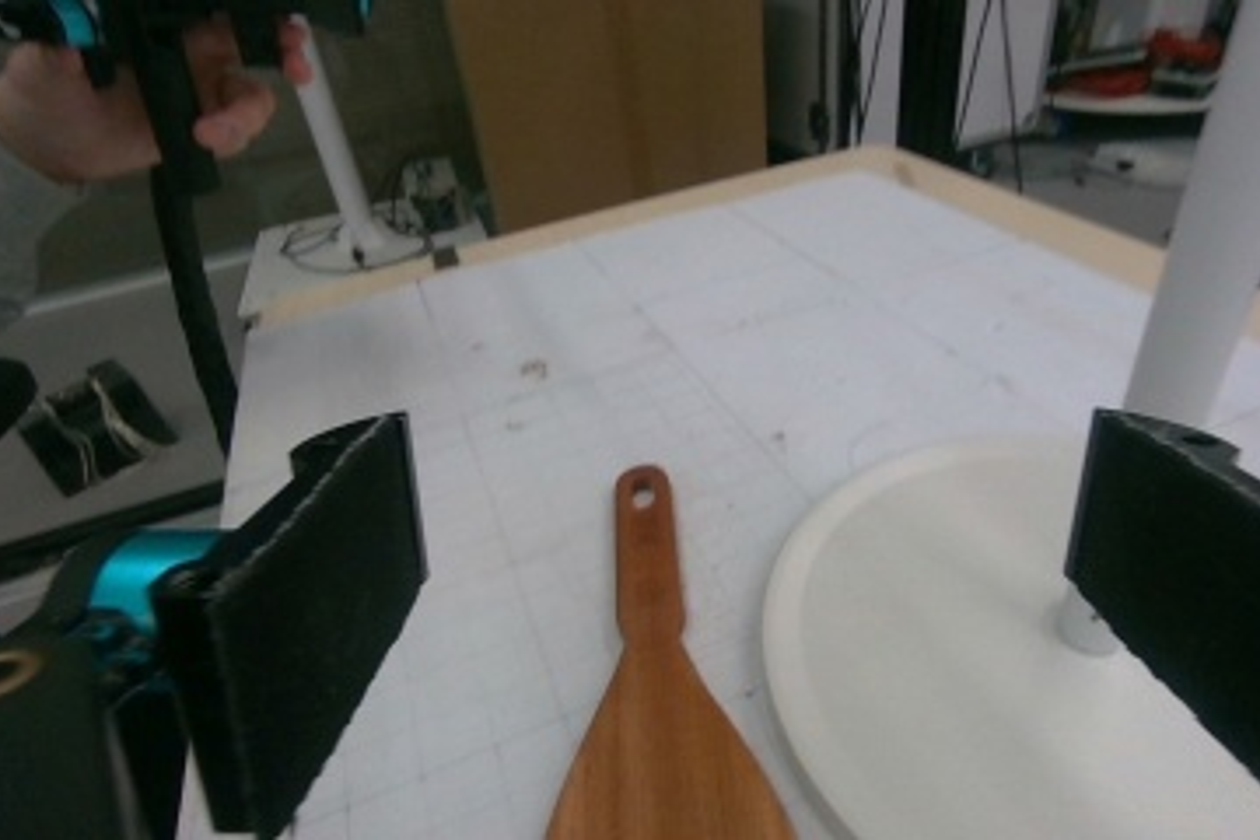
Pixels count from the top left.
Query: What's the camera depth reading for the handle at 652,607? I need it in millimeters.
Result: 277
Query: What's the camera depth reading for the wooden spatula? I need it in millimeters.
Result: 225
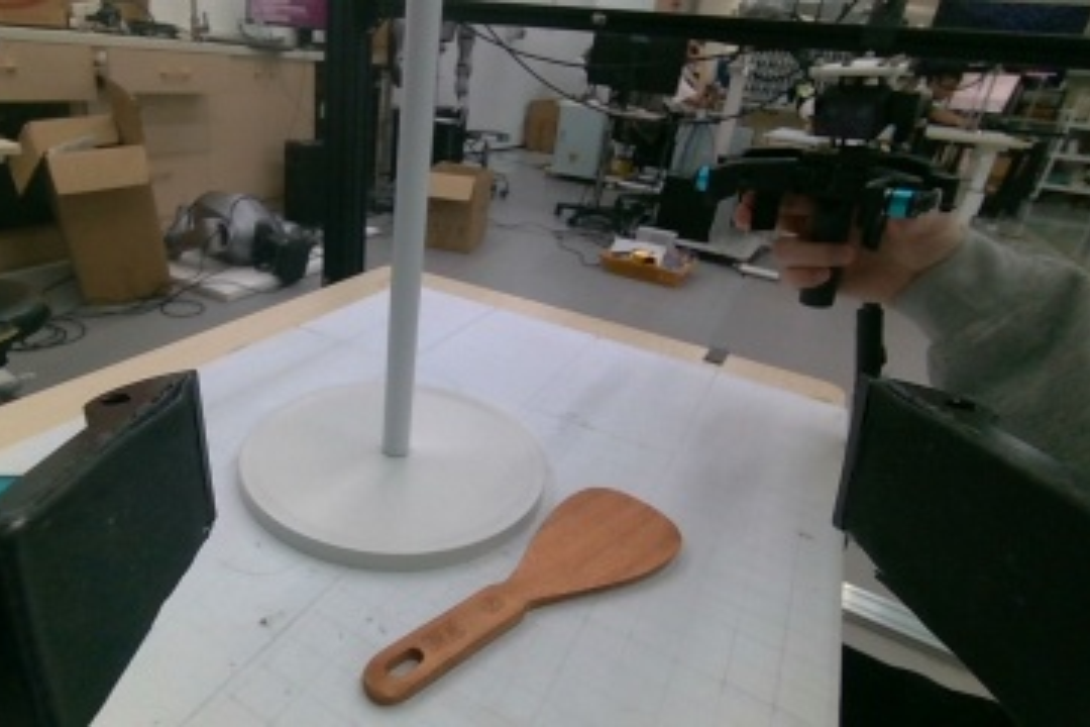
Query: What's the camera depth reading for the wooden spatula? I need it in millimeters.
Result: 403
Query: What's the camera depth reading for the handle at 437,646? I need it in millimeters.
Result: 316
